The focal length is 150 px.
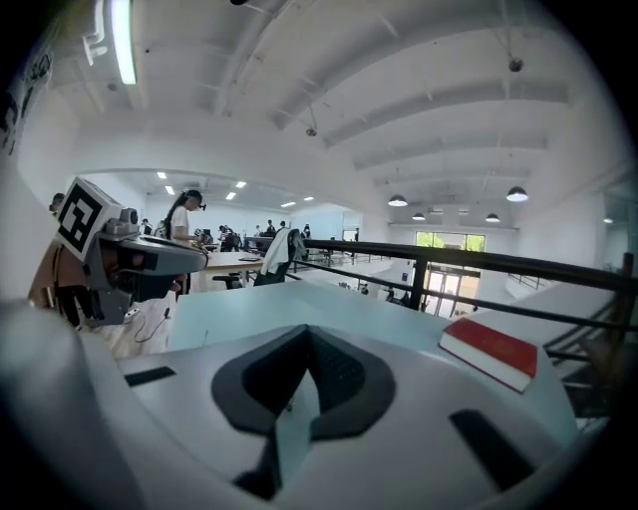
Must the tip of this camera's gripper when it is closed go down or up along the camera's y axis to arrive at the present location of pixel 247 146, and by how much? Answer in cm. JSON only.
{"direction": "up", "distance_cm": 228.8}

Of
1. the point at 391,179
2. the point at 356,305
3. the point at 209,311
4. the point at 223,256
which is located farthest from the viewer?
the point at 391,179

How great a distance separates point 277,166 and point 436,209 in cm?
588.6

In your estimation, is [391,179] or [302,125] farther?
[391,179]

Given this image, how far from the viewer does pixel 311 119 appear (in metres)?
2.624

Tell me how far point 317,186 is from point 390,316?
156.06 inches

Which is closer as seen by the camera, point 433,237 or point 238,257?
point 238,257

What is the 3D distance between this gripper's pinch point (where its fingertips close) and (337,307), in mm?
543

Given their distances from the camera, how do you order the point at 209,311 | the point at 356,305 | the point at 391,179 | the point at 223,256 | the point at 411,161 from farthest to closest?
the point at 391,179
the point at 411,161
the point at 223,256
the point at 356,305
the point at 209,311

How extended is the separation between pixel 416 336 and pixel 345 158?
5.190m

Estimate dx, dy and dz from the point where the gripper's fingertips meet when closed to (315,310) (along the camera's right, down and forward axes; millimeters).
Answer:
(16, 173, 468)

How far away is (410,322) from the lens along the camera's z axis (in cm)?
46.3

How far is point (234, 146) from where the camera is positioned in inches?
96.58

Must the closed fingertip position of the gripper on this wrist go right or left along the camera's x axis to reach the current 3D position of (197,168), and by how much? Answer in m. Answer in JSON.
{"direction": "left", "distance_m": 2.114}

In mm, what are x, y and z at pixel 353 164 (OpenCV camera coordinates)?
(1374, -3041, 4611)

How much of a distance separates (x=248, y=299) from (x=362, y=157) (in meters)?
5.229

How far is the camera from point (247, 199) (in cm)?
510.8

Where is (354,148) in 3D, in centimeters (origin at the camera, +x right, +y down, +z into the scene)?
(121.1, -308.3, 381.2)

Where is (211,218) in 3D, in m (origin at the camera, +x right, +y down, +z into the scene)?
(-3.770, -1.301, 4.901)

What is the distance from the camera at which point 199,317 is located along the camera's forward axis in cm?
42.0

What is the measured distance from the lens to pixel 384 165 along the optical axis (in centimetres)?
420.1

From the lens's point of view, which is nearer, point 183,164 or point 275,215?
point 183,164

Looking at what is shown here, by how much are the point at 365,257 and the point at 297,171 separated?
425.0cm

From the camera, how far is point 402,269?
623.5cm

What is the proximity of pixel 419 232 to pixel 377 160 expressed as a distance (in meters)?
3.327

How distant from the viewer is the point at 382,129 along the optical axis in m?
2.873

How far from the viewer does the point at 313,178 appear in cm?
376.9
